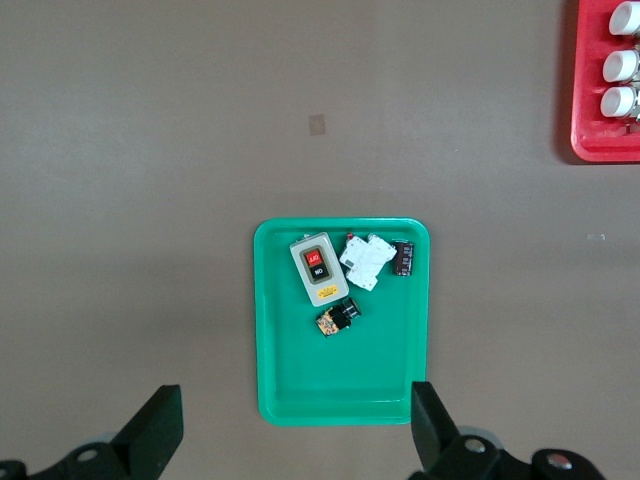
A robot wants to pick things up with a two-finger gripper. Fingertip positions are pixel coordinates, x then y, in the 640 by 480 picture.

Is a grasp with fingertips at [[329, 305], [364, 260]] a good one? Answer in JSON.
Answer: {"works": false, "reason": "slips"}

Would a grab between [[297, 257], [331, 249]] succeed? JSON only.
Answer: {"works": false, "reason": "too_narrow"}

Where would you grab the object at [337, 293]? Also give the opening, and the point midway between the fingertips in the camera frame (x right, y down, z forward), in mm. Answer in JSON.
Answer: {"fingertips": [[296, 276], [344, 257]], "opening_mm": 78, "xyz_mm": [-5, 34, 586]}

